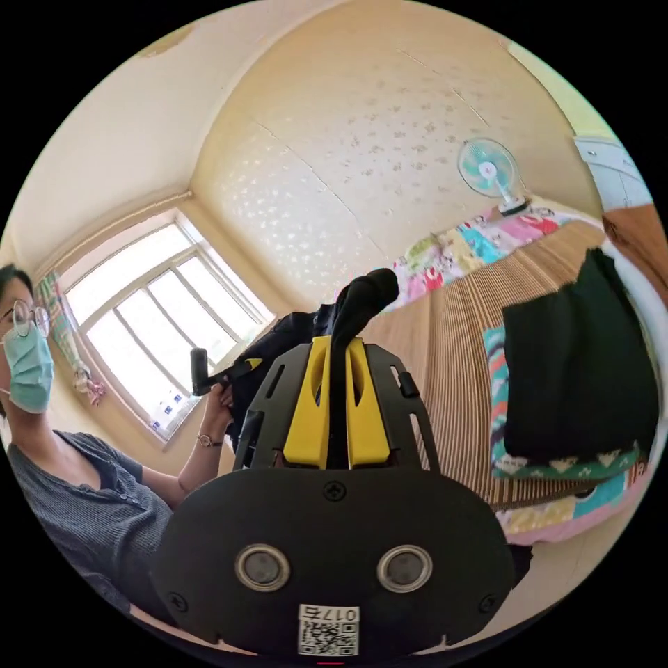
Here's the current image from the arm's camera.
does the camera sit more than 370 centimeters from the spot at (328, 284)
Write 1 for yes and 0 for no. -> 0
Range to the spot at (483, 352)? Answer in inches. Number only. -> 17.6
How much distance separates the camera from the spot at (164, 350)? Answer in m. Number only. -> 1.493
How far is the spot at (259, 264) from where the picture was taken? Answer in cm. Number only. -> 219.0
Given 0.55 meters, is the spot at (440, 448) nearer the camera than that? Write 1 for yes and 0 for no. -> 1
